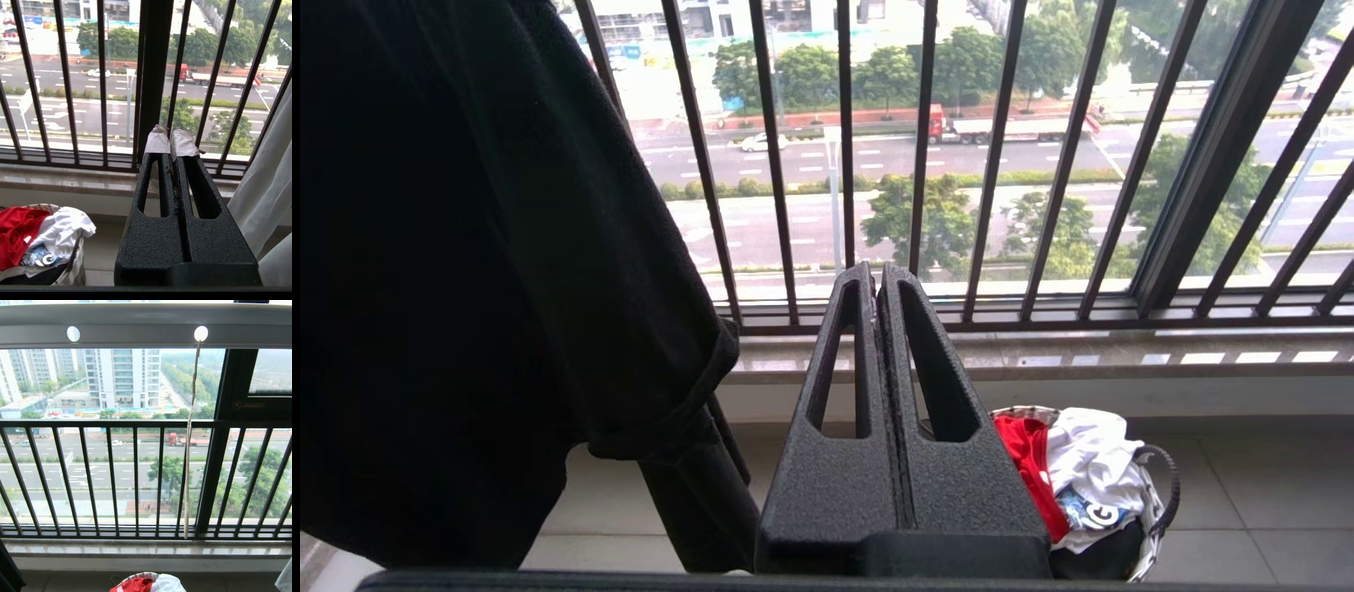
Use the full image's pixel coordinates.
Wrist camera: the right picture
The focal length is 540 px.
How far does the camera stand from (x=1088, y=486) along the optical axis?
0.843 meters

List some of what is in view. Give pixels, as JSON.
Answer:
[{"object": "basket", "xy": [1158, 503]}, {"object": "garment", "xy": [1028, 459]}]

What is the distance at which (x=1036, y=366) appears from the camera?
1.274 meters

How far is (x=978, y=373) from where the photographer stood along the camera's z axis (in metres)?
1.260
